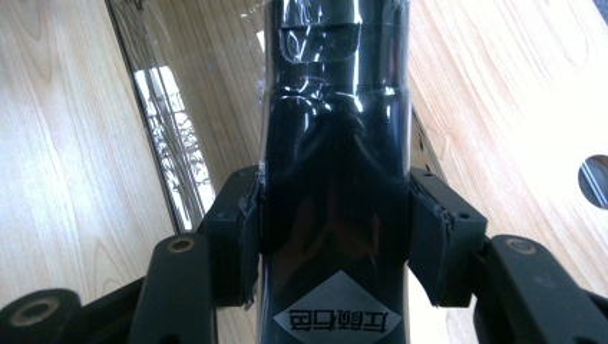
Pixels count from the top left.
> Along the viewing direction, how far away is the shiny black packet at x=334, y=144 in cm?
8.0
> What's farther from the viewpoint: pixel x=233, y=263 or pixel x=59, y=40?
pixel x=59, y=40
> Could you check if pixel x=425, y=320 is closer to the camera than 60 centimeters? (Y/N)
Y
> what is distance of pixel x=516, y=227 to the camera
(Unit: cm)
26.1
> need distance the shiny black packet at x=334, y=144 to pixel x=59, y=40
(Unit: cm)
29.9
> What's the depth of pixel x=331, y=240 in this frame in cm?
8.3
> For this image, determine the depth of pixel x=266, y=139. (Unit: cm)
8.7
